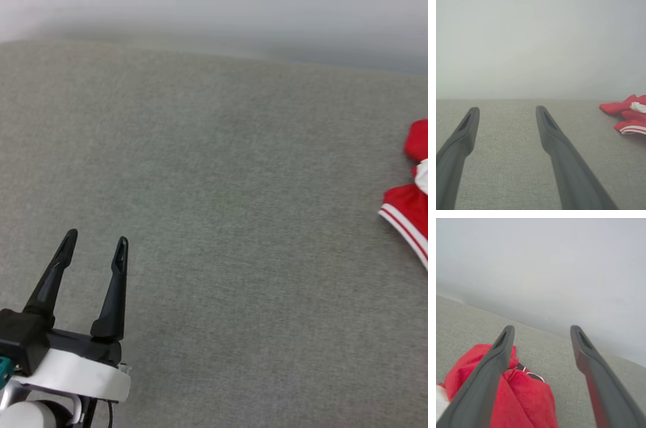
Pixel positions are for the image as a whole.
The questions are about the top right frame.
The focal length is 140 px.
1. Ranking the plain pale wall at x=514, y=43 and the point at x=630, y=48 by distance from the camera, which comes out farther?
The point at x=630, y=48
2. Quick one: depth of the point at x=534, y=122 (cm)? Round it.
35 cm
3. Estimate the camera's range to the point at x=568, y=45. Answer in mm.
598 mm
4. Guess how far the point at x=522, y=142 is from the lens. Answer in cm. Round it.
29 cm
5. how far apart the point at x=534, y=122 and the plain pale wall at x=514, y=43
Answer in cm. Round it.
36 cm
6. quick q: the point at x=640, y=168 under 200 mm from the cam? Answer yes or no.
No
